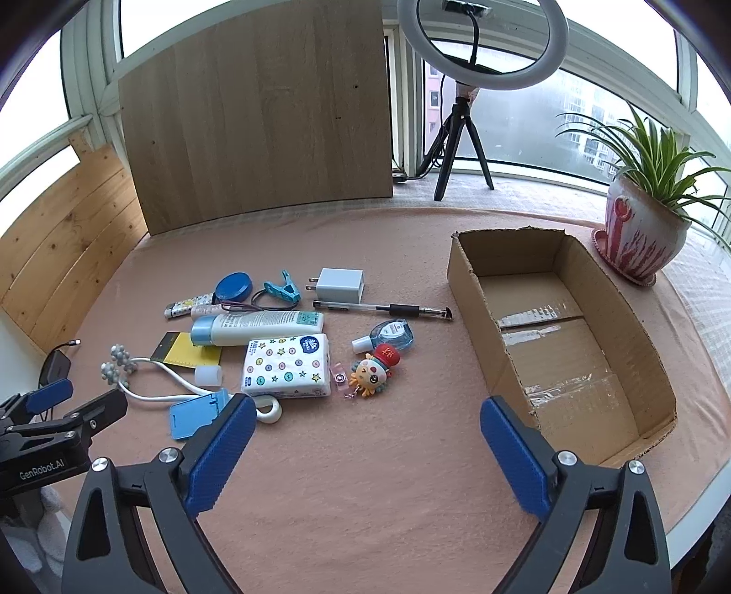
doll keychain (x, y): (373, 373)
camera range to the lotion tube @ (258, 327): 0.27 meters
pen in view: Yes
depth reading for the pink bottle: Pink bottle not found
small blue bottle (x, y): (389, 335)
